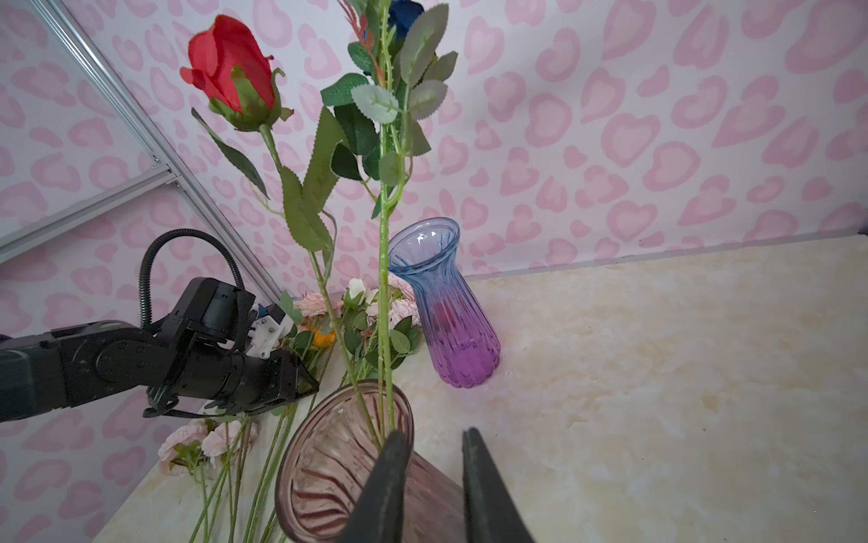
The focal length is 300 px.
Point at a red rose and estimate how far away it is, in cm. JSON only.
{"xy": [224, 48], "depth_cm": 19.4}
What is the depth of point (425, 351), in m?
0.533
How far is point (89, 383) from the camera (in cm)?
25.8
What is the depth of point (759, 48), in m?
0.359
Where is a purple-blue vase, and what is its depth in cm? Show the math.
Position in the image: (459, 334)
Edge pixels: (415, 223), (472, 386)
Size in the image = sqrt((472 - 415)**2 + (386 - 223)**2) = 173 px
Actual size ~ 22.5 cm
Distance = focal length * actual size / size in the image = 300 * 22.5 / 173 = 39.0 cm
